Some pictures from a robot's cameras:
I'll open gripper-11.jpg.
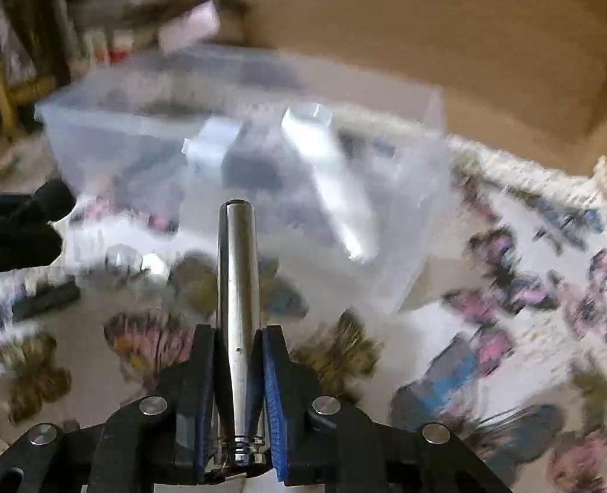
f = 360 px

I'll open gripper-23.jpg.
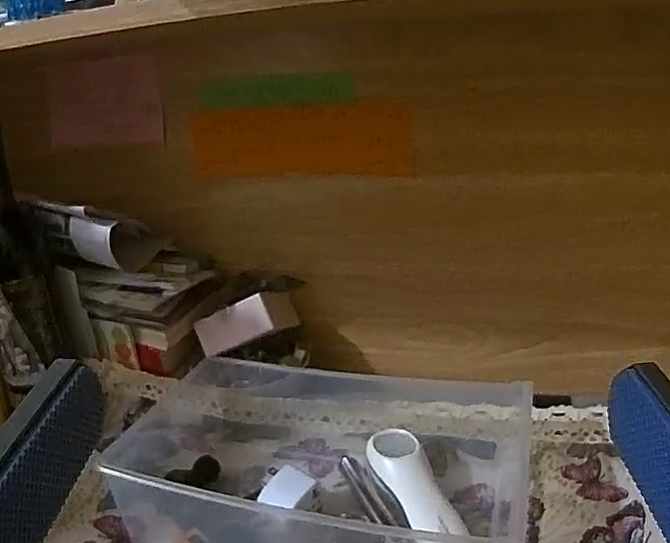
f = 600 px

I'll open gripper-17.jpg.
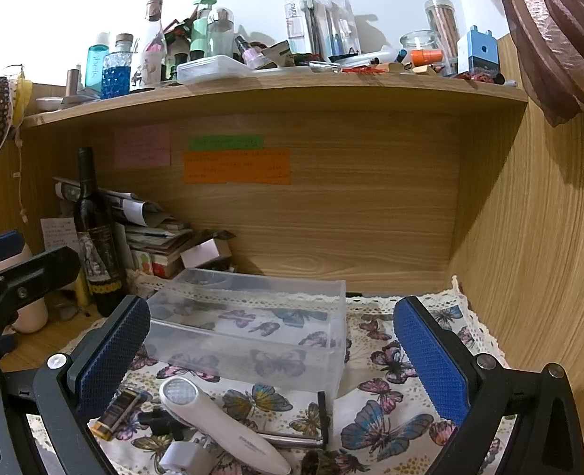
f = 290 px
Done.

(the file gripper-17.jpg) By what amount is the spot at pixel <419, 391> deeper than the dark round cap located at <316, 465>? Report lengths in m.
0.087
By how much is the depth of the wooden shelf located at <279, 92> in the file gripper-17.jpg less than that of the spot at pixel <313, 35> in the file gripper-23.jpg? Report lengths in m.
0.191
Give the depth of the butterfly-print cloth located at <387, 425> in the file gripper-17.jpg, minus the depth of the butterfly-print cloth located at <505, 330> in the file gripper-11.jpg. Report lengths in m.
0.063
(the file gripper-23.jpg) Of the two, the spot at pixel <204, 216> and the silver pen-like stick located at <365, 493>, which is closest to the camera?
silver pen-like stick located at <365, 493>
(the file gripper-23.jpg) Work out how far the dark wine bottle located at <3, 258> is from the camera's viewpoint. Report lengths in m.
0.429
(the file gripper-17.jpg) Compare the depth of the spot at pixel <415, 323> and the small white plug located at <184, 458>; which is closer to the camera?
spot at pixel <415, 323>
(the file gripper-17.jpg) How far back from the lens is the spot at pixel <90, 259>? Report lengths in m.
0.390
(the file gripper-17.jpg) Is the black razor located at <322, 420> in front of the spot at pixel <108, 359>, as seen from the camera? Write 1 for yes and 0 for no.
0
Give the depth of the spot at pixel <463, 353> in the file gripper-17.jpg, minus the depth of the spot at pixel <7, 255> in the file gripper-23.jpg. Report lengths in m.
-0.358
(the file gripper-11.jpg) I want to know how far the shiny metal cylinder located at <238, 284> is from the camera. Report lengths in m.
0.123
